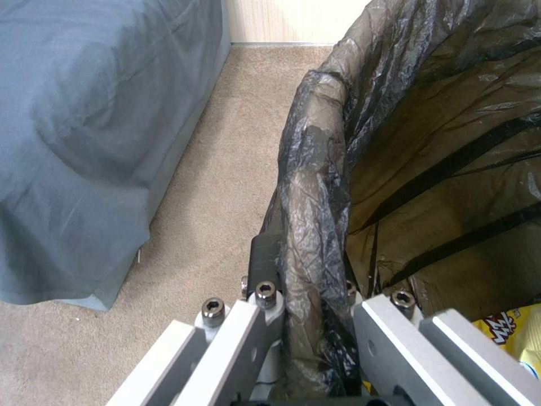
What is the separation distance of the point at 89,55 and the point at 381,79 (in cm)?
44.2

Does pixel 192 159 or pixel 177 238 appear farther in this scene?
pixel 192 159

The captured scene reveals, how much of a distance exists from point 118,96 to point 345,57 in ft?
1.351

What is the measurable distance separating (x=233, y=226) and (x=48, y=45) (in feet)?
1.306

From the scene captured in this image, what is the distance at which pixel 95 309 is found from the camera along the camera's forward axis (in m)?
0.545

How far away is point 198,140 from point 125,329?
0.410 meters

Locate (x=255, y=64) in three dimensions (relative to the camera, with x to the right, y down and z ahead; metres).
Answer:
(-0.051, -0.366, 0.948)

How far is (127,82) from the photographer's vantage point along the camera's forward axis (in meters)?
0.455

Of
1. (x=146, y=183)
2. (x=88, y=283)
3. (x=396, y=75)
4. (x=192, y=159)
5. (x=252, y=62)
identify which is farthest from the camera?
(x=252, y=62)

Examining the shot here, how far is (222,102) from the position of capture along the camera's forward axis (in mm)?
852

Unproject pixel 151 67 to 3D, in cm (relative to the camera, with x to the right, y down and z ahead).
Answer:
(-22.0, -19.2, 50.9)

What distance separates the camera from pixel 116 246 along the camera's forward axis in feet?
1.356

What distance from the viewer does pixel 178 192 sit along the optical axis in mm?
680

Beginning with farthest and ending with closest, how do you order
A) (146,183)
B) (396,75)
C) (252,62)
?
(252,62)
(146,183)
(396,75)

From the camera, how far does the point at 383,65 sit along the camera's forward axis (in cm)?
16.7

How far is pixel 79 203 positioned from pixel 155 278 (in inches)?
9.21

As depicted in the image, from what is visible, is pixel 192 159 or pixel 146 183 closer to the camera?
pixel 146 183

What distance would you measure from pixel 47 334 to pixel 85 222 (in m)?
0.291

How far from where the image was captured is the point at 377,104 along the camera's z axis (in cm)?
17.3

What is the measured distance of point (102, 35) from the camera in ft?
1.457

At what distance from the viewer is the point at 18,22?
19.63 inches

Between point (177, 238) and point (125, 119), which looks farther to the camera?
point (177, 238)

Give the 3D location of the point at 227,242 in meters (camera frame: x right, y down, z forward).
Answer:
(-0.090, 0.060, 0.593)
